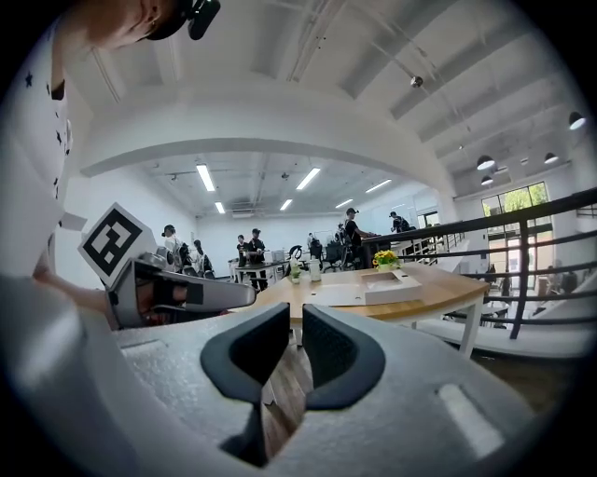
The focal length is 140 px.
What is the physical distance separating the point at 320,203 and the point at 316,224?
3.193 ft

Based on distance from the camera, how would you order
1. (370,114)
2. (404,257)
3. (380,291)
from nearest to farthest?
(380,291), (404,257), (370,114)

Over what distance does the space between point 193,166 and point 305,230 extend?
456.6 cm

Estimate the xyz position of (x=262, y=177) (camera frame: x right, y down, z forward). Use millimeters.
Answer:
(-1124, -1943, 4365)

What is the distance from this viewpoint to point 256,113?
1289 mm

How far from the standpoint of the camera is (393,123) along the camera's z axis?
7.842ft

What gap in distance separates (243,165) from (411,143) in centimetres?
439.7

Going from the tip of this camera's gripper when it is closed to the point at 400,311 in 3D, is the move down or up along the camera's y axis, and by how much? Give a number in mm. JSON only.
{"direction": "down", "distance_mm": 211}

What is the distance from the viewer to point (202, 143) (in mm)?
1118

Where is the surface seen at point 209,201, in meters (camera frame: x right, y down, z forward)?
(-3.549, -1.425, 5.132)

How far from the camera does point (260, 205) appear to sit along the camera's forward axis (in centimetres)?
592.9

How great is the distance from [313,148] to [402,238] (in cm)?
140.6

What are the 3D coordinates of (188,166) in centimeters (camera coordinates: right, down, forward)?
(-264.4, -172.9, 276.0)

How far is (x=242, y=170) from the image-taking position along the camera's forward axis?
375.4 cm

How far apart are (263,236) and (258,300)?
5.057 metres

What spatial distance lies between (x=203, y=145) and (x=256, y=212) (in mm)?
4744

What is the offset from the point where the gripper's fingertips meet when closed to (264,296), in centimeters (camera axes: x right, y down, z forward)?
(-19.6, 32.1, 72.5)

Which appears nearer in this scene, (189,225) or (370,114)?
(370,114)

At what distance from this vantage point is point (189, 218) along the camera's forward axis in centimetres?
505.2

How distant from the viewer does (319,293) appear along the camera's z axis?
76.9cm

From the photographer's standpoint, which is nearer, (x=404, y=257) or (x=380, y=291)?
(x=380, y=291)

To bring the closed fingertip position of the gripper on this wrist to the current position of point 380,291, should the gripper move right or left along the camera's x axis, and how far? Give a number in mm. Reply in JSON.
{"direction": "right", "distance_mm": 337}

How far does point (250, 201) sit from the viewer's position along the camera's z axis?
5.899 m

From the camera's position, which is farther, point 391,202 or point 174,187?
point 391,202

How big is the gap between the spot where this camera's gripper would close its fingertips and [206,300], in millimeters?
80

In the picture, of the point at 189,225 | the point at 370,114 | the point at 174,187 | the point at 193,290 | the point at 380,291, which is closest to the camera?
the point at 193,290

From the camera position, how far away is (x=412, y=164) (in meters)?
2.353
